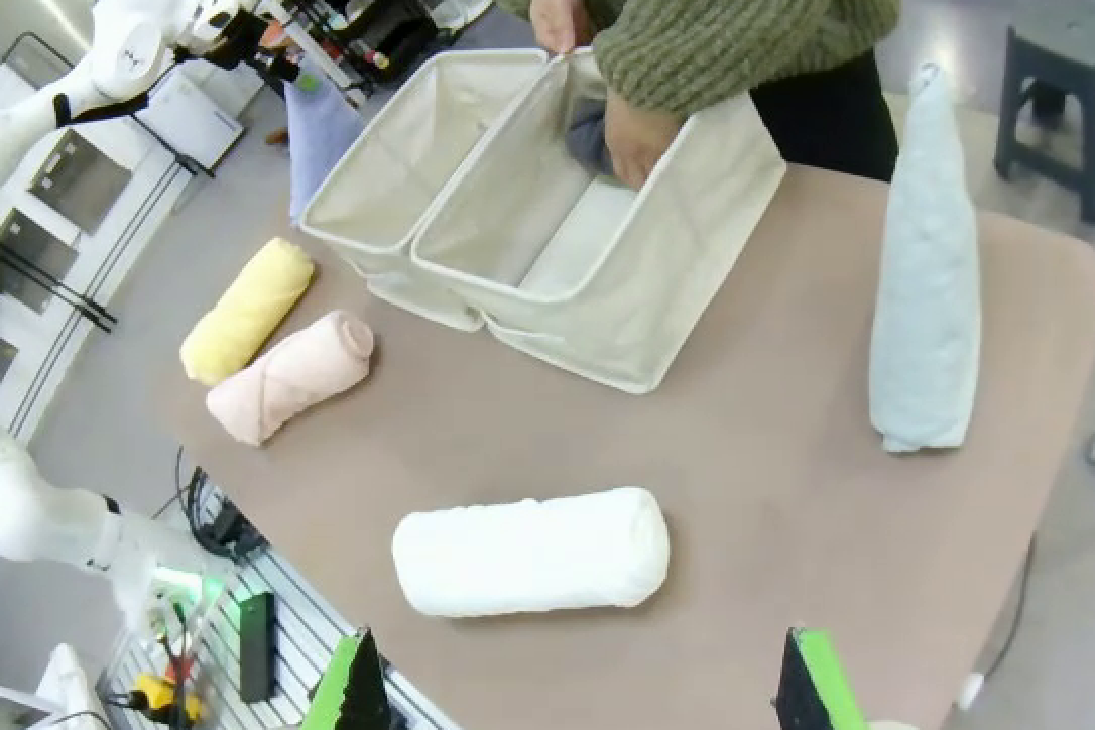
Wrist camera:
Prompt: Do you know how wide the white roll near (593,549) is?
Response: 3.2in

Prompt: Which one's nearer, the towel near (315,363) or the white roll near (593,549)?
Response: the white roll

